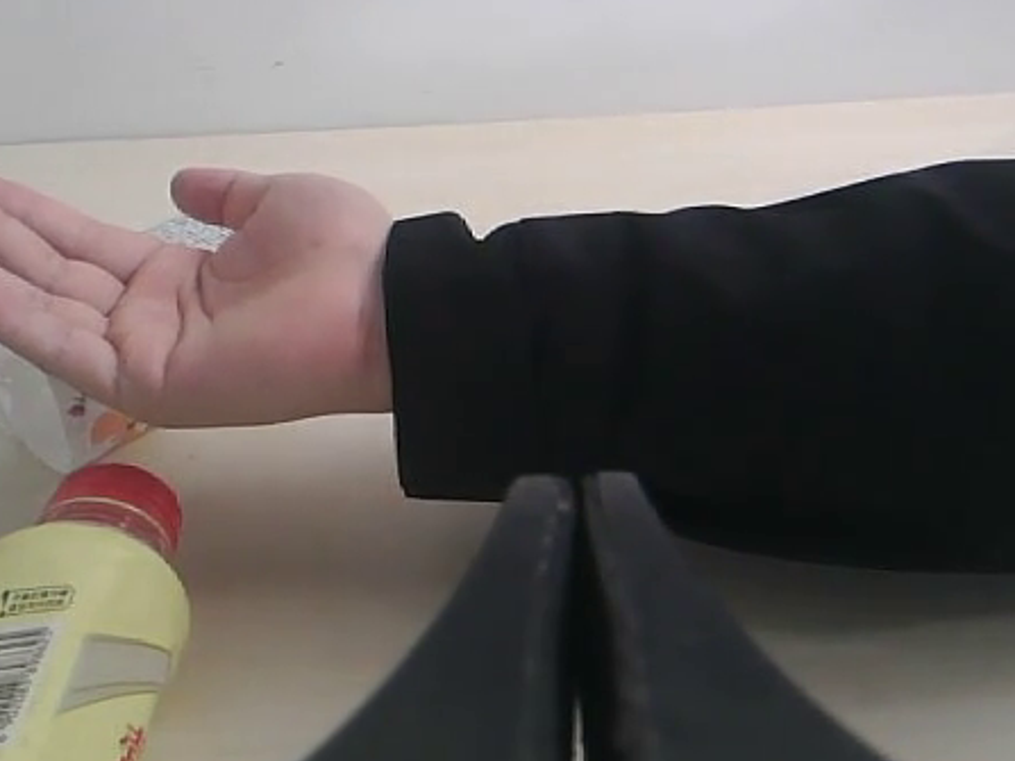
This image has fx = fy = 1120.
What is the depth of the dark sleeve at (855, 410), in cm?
31.4
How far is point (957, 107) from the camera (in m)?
0.700
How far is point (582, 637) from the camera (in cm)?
10.2
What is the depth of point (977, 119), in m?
0.686
